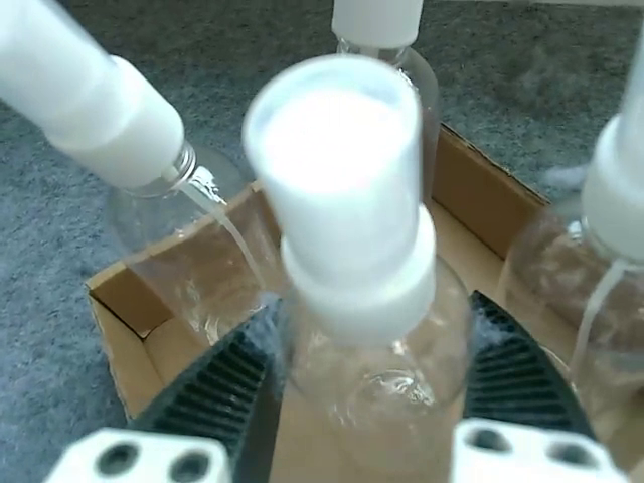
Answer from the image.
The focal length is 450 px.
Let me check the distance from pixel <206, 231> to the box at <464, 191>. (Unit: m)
0.12 m

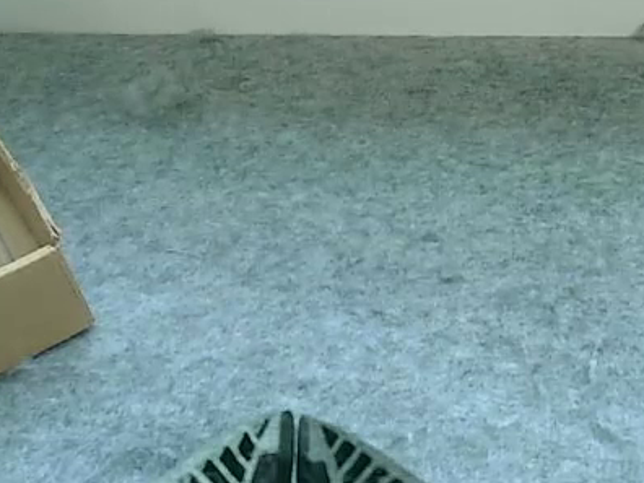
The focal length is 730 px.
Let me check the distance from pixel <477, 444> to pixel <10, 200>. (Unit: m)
0.26 m

